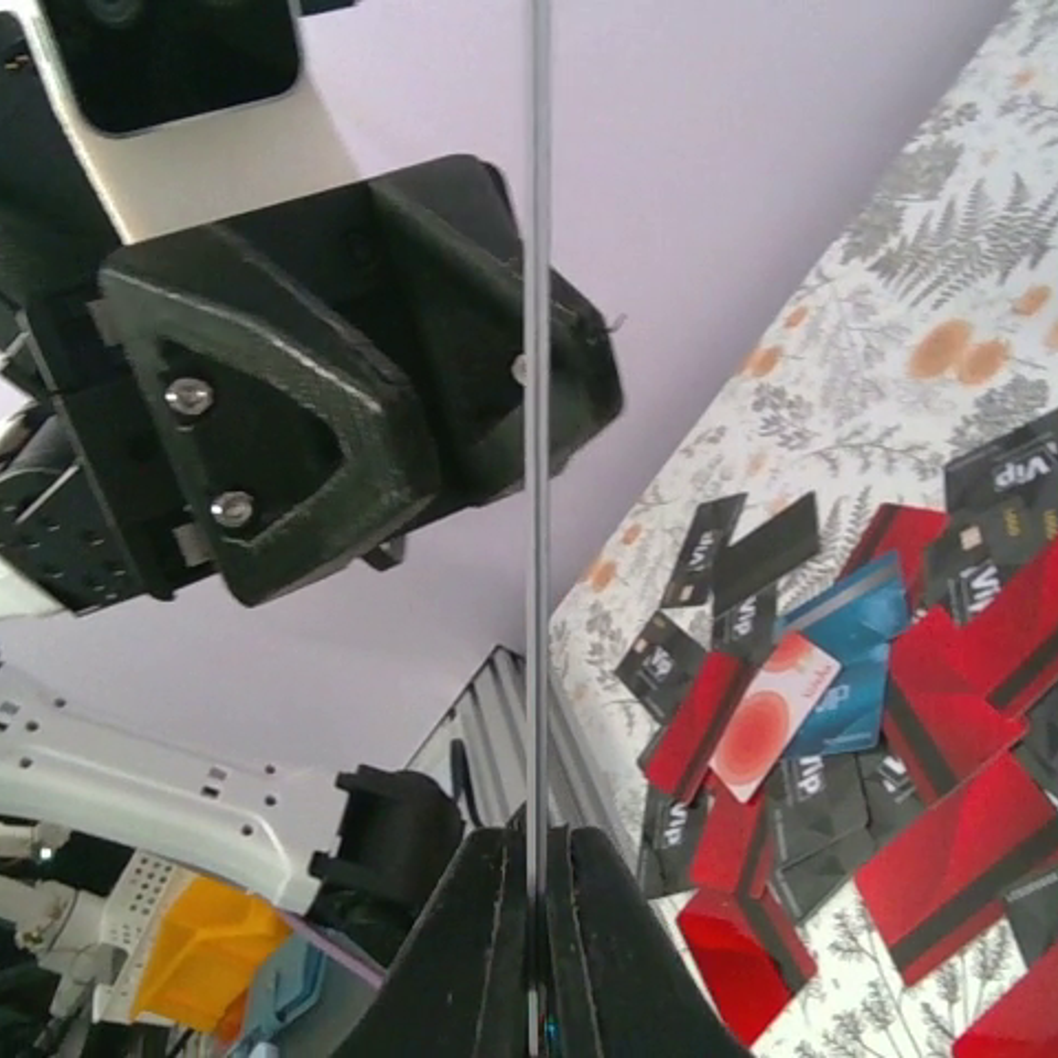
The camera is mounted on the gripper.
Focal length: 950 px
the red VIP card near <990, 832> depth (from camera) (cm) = 35.9
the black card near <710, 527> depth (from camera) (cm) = 64.6
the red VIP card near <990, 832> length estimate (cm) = 8.2
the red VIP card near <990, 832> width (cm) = 4.9
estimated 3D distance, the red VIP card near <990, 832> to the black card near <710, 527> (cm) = 31.5
